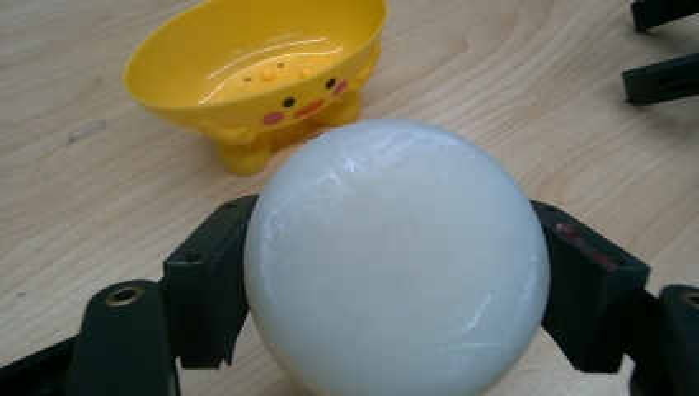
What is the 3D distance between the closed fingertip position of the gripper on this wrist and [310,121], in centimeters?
11.5

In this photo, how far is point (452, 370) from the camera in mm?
64

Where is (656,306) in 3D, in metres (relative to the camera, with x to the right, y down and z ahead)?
(0.055, 0.019, 0.063)

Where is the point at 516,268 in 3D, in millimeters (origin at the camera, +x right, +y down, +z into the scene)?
(33, 14, 71)

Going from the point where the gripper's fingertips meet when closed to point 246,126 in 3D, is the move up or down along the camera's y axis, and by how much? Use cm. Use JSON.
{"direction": "up", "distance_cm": 3.9}

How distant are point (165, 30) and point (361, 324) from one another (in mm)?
166

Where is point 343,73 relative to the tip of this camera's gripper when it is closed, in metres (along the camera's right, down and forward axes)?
(-0.012, -0.063, 0.046)

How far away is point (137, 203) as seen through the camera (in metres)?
0.181

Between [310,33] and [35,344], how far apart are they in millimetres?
194

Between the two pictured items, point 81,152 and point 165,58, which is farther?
point 81,152

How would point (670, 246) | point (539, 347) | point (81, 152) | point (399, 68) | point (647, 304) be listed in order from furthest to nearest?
point (399, 68) → point (81, 152) → point (670, 246) → point (539, 347) → point (647, 304)

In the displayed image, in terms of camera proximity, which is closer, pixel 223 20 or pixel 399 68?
pixel 223 20

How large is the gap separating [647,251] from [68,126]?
1.040ft

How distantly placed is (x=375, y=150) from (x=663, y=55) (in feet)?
0.941

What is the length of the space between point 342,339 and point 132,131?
0.641 feet

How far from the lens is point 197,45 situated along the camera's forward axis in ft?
0.577

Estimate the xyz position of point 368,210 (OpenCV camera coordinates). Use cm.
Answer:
(0.4, 0.2, 7.3)

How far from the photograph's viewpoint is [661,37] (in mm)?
259

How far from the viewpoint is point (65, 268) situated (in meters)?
0.163

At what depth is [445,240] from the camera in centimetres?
7.2

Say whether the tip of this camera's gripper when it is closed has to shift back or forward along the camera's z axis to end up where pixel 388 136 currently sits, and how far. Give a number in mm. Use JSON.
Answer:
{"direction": "back", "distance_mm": 33}

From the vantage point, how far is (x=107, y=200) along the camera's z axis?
18.1cm

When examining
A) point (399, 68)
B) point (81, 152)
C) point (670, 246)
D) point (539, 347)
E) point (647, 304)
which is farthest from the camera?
point (399, 68)

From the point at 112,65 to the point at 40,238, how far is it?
123 millimetres

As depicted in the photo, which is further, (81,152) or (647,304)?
(81,152)

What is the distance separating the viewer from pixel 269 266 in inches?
2.83

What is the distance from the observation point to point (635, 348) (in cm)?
6.6
